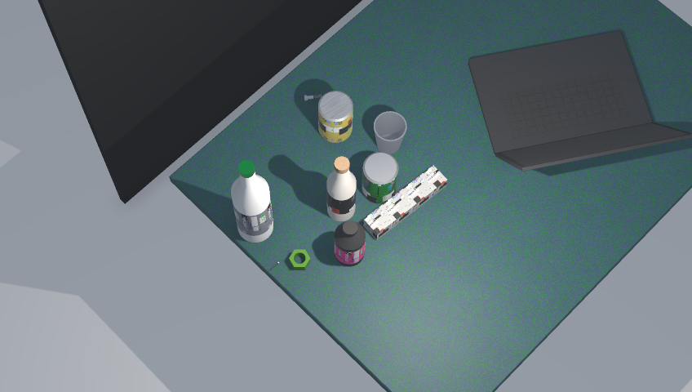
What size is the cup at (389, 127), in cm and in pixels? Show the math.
Actual size ≈ 8.7 cm
Edges: (383, 151), (394, 111)
Size in pixels = √((394 - 383)² + (151 - 111)²) = 41 px
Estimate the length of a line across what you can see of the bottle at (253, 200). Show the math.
Actual size ≈ 7.4 cm
Edges: (233, 203), (270, 198)
Size in pixels = √((270 - 233)² + (203 - 198)²) = 37 px
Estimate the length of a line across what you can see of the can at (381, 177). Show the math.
Actual size ≈ 7.2 cm
Edges: (362, 176), (397, 178)
Size in pixels = √((397 - 362)² + (178 - 176)²) = 35 px
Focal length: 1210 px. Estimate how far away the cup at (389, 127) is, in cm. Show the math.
Depth = focal length × actual size / size in pixels = 1210 × 8.7 / 41 = 256.8 cm
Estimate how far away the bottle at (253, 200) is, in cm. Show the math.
Depth = focal length × actual size / size in pixels = 1210 × 7.4 / 37 = 242.0 cm
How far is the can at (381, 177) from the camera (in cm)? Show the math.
Depth = focal length × actual size / size in pixels = 1210 × 7.2 / 35 = 248.9 cm
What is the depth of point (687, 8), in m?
3.50
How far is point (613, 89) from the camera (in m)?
2.68
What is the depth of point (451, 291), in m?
2.51
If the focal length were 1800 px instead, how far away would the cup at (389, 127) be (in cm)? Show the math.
Depth = focal length × actual size / size in pixels = 1800 × 8.7 / 41 = 382.0 cm
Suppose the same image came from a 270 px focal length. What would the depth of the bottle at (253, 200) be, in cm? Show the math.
Depth = focal length × actual size / size in pixels = 270 × 7.4 / 37 = 54.0 cm
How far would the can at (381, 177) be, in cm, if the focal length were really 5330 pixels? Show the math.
Depth = focal length × actual size / size in pixels = 5330 × 7.2 / 35 = 1096.5 cm
